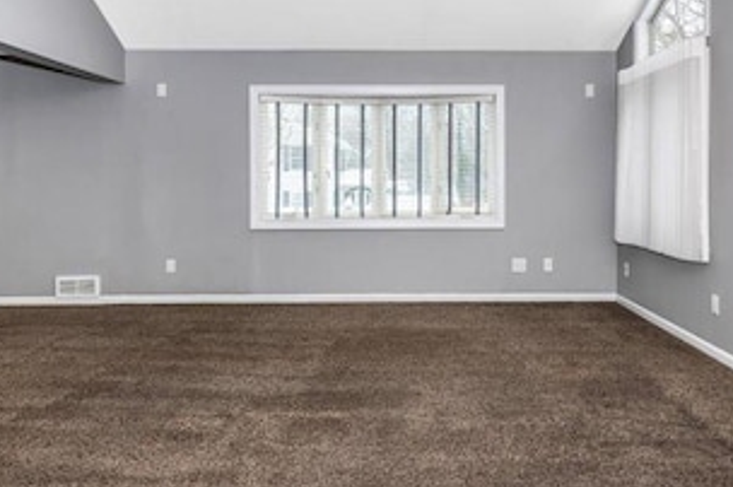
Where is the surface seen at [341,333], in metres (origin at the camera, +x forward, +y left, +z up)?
(5.09, 0.18, -0.70)

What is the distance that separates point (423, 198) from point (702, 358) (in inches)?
121

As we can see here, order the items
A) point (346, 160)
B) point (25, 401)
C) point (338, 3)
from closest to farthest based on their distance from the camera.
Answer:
1. point (25, 401)
2. point (338, 3)
3. point (346, 160)

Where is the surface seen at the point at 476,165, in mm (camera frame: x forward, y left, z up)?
(6272, -1185, 864)

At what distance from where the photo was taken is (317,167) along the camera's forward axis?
6381 mm

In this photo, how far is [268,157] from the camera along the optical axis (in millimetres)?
6332

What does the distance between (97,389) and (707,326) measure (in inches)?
161

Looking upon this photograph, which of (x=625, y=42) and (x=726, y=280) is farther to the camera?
(x=625, y=42)

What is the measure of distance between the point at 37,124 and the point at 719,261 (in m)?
6.33

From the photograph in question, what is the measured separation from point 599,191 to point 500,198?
1.03 m

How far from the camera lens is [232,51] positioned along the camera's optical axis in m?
6.15

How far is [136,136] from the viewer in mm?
6268

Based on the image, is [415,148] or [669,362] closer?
[669,362]

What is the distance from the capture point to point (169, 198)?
631 cm

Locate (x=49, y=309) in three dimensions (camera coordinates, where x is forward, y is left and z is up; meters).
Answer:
(6.20, 3.03, -0.58)

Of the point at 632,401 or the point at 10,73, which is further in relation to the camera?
the point at 10,73

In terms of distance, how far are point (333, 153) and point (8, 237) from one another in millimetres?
3376

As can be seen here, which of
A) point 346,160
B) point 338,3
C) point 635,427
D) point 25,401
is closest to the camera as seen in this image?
point 635,427

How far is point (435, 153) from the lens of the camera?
6.30m

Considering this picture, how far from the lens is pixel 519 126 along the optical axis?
607cm

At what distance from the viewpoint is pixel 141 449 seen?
3067mm

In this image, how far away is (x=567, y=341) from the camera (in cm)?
472

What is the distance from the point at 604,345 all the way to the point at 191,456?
3.05 meters
